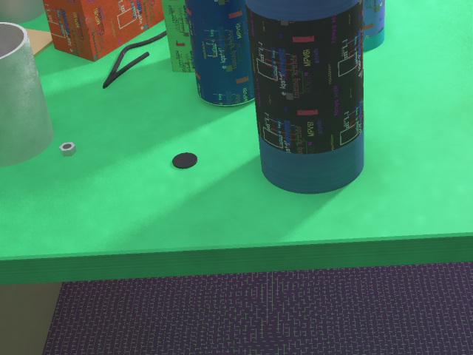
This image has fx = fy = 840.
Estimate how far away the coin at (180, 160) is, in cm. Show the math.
Actual span ≈ 2.2 cm
Edge pixels: (172, 160), (196, 160)
Apparent span = 196 − 172 = 24 px
Distance from the camera = focal length × actual span / apparent span = 840 × 2.2 / 24 = 77.0 cm
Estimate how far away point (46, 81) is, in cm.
88.4
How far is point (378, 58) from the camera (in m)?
0.85
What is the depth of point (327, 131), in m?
0.65
